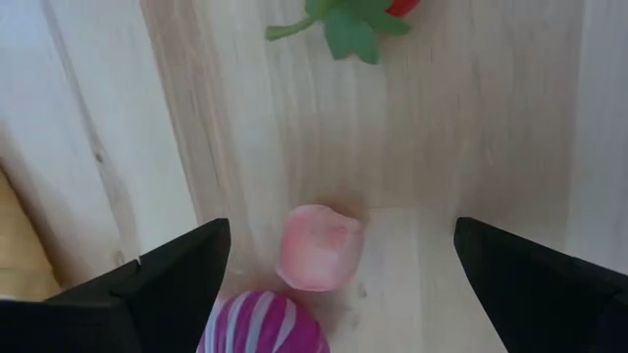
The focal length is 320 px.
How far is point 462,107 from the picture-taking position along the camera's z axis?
3.91 inches

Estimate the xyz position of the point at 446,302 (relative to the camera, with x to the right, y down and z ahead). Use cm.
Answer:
(5.0, 4.7, 12.1)

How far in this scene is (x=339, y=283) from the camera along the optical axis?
108 mm

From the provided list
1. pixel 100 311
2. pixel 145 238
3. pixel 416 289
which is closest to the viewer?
pixel 100 311

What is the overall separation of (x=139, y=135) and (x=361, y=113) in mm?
95

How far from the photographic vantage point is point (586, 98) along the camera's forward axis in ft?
0.296

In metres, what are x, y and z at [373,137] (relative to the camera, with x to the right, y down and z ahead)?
(0.020, -0.014, 0.110)

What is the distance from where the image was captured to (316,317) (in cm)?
13.9

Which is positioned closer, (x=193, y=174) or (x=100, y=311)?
(x=100, y=311)

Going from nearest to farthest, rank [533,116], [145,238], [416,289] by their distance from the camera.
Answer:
[533,116] < [416,289] < [145,238]

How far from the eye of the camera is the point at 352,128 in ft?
0.363

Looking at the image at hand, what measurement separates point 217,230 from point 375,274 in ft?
0.212

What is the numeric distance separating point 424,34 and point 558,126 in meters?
0.049

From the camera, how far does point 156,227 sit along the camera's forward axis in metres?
0.147

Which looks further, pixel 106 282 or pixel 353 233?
pixel 353 233

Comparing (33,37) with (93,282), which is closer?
(93,282)

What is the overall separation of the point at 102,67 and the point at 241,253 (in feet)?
0.317

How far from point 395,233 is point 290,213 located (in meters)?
0.040

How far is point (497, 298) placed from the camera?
3.38 inches

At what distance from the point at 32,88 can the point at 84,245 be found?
79 mm

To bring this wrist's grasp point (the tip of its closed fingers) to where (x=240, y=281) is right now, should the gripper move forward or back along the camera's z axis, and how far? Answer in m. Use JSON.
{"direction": "forward", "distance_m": 0.035}

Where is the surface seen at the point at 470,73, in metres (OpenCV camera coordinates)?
(0.047, -0.032, 0.096)

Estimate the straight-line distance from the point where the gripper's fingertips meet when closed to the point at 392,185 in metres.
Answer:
0.024

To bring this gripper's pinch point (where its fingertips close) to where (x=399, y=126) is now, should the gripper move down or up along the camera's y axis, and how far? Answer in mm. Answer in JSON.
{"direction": "up", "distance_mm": 37}

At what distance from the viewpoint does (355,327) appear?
0.443 feet

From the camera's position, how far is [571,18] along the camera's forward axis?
0.086 meters

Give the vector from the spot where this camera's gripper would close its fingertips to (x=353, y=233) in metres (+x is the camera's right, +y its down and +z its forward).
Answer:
(0.003, 0.000, 0.001)
